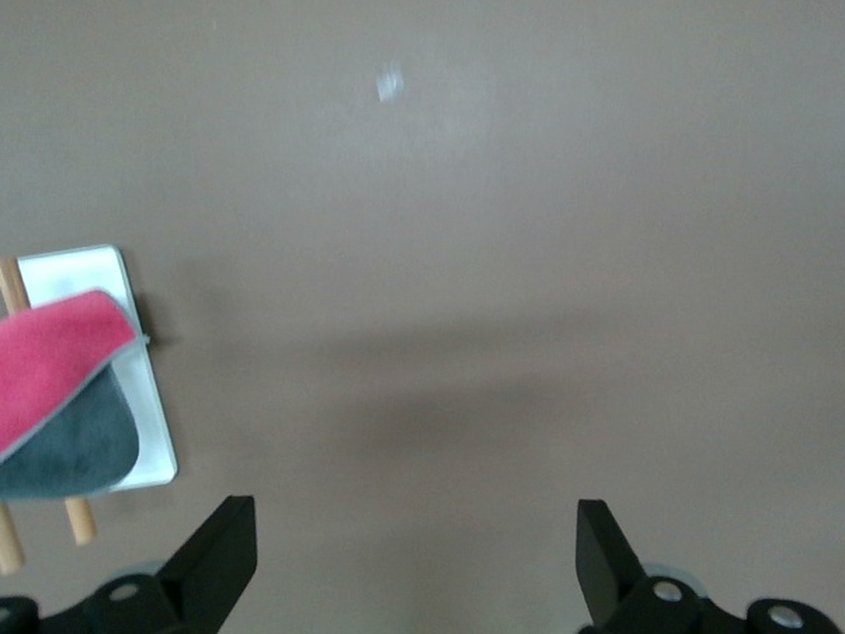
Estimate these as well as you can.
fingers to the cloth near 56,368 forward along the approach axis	26 centimeters
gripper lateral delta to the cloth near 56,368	31 centimeters left
